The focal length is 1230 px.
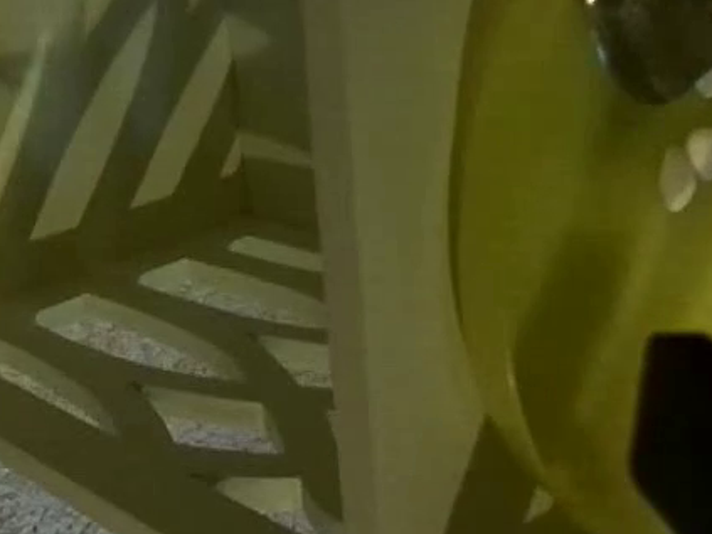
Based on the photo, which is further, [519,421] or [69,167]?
[69,167]

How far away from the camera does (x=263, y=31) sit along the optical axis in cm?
63.5

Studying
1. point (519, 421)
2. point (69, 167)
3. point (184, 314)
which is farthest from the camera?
point (69, 167)

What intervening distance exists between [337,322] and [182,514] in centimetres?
12.6

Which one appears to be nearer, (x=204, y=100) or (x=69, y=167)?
(x=69, y=167)

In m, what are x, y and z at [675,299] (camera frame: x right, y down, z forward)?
(0.083, 0.008, 0.358)

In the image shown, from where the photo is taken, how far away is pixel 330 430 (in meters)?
0.431

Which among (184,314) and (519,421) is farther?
(184,314)

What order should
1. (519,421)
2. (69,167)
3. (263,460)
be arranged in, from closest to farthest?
(519,421) < (263,460) < (69,167)

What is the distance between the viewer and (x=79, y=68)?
58.4 centimetres

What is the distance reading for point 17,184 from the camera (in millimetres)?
570

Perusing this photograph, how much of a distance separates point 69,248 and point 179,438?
0.167 metres

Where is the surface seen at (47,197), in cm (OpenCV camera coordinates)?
(-14.9, -3.4, 58.5)

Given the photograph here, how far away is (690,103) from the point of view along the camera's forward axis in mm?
336

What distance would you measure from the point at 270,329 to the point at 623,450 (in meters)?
0.198

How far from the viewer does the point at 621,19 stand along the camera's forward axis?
0.310m

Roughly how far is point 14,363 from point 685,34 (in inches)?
12.28

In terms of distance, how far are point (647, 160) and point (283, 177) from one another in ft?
1.127

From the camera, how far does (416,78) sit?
27.1cm

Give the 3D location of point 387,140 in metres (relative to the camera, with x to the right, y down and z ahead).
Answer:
(0.006, -0.027, 0.269)

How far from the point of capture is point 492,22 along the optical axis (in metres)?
0.284

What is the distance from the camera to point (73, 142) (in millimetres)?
589

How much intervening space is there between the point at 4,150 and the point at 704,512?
0.461m
